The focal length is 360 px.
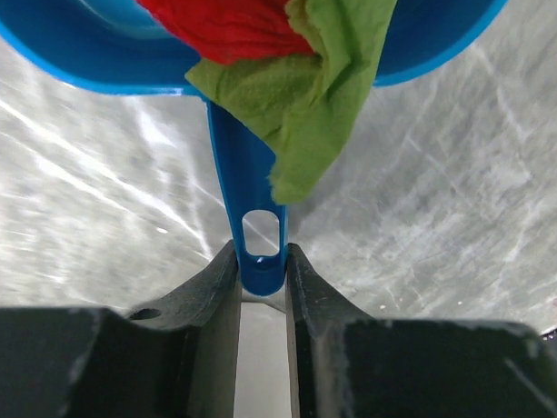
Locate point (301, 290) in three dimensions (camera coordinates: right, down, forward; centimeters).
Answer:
(0.6, 2.1, 9.4)

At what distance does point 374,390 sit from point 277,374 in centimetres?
14.1

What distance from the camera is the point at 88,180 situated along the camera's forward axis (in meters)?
0.13

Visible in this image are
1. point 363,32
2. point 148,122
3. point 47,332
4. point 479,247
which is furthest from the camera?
point 479,247

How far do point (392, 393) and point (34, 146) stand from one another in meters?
0.14

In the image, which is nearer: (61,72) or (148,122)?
(61,72)

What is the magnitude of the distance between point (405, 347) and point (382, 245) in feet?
0.45

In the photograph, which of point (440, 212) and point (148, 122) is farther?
point (440, 212)

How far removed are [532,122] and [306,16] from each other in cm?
9.8

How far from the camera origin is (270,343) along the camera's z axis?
172 millimetres

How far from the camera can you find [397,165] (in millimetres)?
135

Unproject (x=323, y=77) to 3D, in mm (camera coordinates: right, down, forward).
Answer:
(10, -29, 79)

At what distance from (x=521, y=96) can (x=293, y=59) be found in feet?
0.28

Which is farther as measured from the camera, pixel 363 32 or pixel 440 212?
pixel 440 212

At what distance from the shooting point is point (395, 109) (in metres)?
0.12

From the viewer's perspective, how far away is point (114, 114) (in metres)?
0.12

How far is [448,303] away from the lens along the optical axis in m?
0.20

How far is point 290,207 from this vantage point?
0.15 m

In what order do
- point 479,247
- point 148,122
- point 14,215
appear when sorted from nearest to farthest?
point 148,122 → point 14,215 → point 479,247

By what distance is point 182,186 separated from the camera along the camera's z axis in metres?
0.14

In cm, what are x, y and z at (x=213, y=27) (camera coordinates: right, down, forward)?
(-1.5, -4.2, 8.2)

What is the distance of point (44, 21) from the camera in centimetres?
8.7
